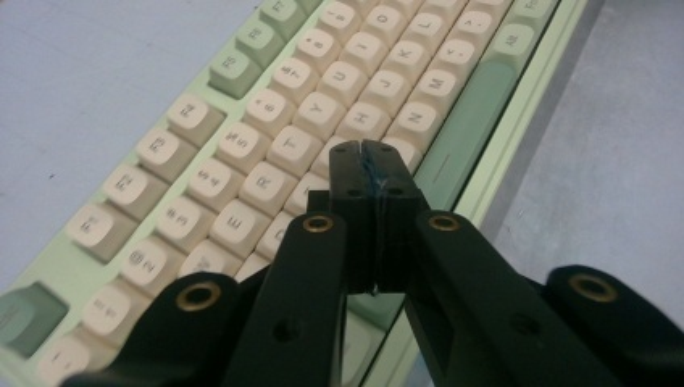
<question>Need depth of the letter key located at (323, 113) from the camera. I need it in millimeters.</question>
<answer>The camera is 144 millimeters from the letter key located at (323, 113).</answer>
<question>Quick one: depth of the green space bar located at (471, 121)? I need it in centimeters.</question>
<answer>13.6 centimeters or so.</answer>
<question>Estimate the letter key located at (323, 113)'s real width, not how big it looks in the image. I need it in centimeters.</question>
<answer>Just about 1.7 centimeters.</answer>
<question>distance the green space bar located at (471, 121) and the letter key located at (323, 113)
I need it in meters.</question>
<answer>Around 0.059 meters.</answer>
